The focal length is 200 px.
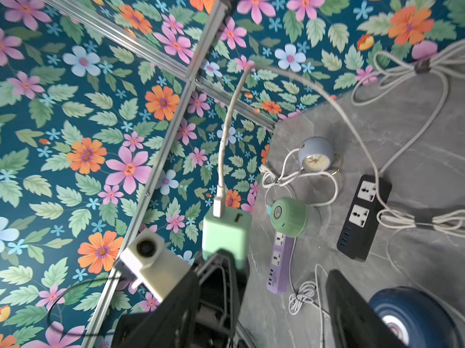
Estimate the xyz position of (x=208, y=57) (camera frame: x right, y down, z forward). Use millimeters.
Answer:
(-75, -355, 640)

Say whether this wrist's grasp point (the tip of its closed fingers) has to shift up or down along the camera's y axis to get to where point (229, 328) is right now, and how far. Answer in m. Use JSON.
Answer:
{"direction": "down", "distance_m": 0.079}

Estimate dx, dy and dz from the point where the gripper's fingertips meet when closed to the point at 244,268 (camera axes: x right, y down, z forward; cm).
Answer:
(0.0, 3.8, 9.9)

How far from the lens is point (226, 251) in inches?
7.23

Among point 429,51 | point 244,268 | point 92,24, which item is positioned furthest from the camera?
point 92,24

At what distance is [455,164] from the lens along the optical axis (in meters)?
0.269

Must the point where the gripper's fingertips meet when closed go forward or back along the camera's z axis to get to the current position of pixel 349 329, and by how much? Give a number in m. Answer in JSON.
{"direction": "back", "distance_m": 0.027}

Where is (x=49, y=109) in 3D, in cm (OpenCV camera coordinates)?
(-51.5, -17.2, 62.5)

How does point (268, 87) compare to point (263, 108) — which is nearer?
point (268, 87)

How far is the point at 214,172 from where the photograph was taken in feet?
2.713

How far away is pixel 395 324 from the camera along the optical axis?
0.667 feet

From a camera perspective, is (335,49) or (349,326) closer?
(349,326)

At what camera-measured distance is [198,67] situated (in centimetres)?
67.1

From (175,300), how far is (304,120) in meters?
0.698

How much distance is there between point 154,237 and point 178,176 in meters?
0.544

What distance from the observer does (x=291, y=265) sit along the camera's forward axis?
0.521 meters

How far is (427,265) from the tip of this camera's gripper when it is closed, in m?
0.346

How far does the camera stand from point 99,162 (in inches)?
26.66

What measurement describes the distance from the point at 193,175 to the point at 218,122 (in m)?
0.230

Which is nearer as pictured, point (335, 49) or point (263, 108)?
point (335, 49)

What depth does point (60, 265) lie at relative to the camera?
2.128 ft

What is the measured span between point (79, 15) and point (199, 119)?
16.93 inches

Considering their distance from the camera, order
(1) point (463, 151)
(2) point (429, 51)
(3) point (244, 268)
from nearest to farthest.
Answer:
(3) point (244, 268)
(1) point (463, 151)
(2) point (429, 51)

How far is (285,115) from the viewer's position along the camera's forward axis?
2.606 ft

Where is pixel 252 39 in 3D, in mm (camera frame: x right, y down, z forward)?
(56, -334, 506)

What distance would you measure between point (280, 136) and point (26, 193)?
809 mm

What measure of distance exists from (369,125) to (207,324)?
1.600 ft
